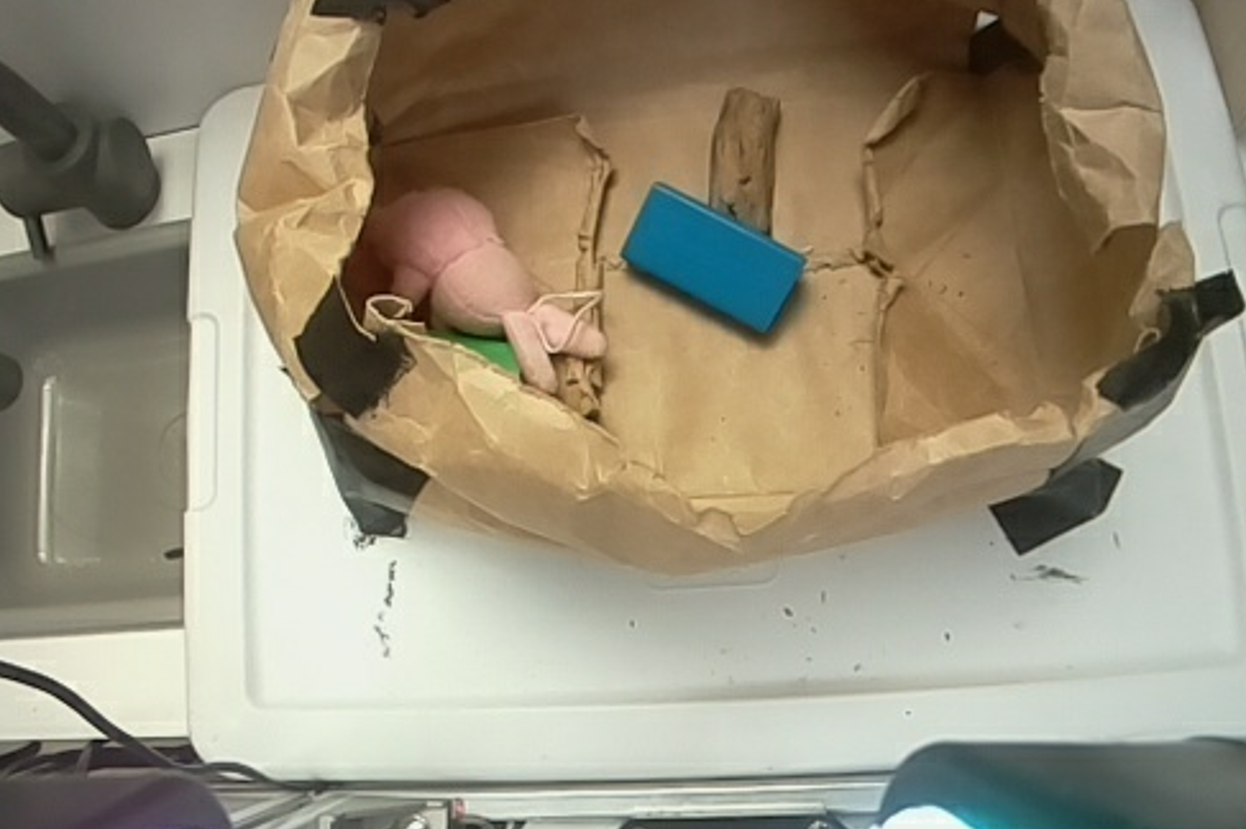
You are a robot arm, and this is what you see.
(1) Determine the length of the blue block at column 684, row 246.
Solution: roughly 6.1 centimetres
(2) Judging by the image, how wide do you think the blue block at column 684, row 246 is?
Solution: roughly 2.9 centimetres
